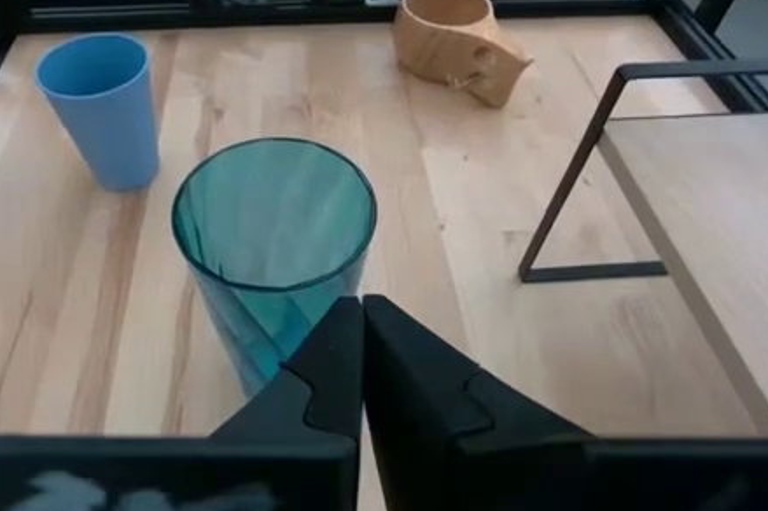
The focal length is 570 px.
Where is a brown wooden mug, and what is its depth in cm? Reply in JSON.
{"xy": [459, 35], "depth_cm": 50.8}
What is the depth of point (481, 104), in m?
0.540
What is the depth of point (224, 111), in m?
0.538
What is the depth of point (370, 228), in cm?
23.7
